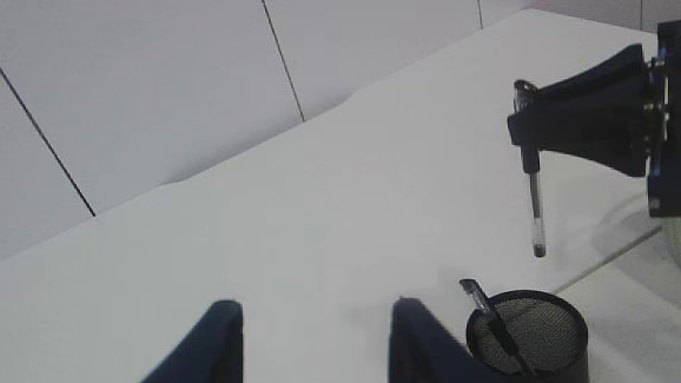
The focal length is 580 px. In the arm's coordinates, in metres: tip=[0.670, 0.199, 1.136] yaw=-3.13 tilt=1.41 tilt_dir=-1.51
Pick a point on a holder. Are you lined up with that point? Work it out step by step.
Holder: pixel (529, 352)
Where the gripper would land if lowered straight down: below the image
Error right in the image: about 0.092 m
Error up in the image: about 0.236 m
Image right, in the arm's axes = (cos(yaw), sin(yaw)) = (cos(-3.13), sin(-3.13)) = (-1.000, -0.012)
Image up, in the arm's axes = (-sin(yaw), cos(yaw)) = (0.012, -1.000)
Move = error right * image right + error up * image up = 0.092 * (-1.000, -0.012) + 0.236 * (0.012, -1.000) = (-0.089, -0.237) m
Target = tip + move = (0.670, 0.199) + (-0.089, -0.237) = (0.581, -0.038) m
Distance to move = sqrt((-0.089)^2 + (-0.237)^2) = 0.253 m
Lined up (within 0.02 m)? 0.253 >= 0.02, so no
